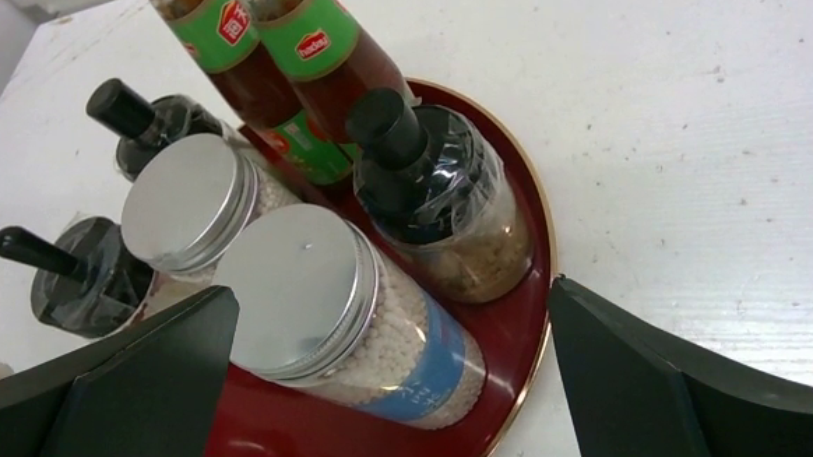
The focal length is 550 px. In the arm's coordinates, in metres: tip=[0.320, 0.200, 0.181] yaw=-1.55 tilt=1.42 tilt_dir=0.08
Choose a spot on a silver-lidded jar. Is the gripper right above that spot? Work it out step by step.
Silver-lidded jar: at (340, 327)
Spot straight below the gripper: (514, 399)
Error right in the picture ≈ -0.021 m
Error up in the picture ≈ -0.004 m
Picture right, in the arm's axes = (cos(yaw), sin(yaw)) = (cos(-1.55), sin(-1.55)) = (0.021, -1.000)
Picture up, in the arm's axes = (-sin(yaw), cos(yaw)) = (1.000, 0.021)
Move = error right × picture right + error up × picture up = -0.021 × (0.021, -1.000) + (-0.004) × (1.000, 0.021) = (-0.004, 0.021) m
Target = tip + move = (0.320, 0.200) + (-0.004, 0.021) = (0.316, 0.221) m
Distance to move = √((-0.004)² + 0.021²) = 0.021 m
Lined up (within 0.02 m)? 0.021 ≥ 0.02, so no
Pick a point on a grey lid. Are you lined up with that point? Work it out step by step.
Grey lid: at (299, 269)
Spot straight below the gripper: (514, 399)
Error right in the picture ≈ -0.035 m
Error up in the picture ≈ 0.018 m
Picture right, in the arm's axes = (cos(yaw), sin(yaw)) = (cos(-1.55), sin(-1.55)) = (0.021, -1.000)
Picture up, in the arm's axes = (-sin(yaw), cos(yaw)) = (1.000, 0.021)
Move = error right × picture right + error up × picture up = -0.035 × (0.021, -1.000) + 0.018 × (1.000, 0.021) = (0.017, 0.035) m
Target = tip + move = (0.320, 0.200) + (0.017, 0.035) = (0.337, 0.235) m
Distance to move = √(0.017² + 0.035²) = 0.039 m
Lined up (within 0.02 m)? 0.039 ≥ 0.02, so no
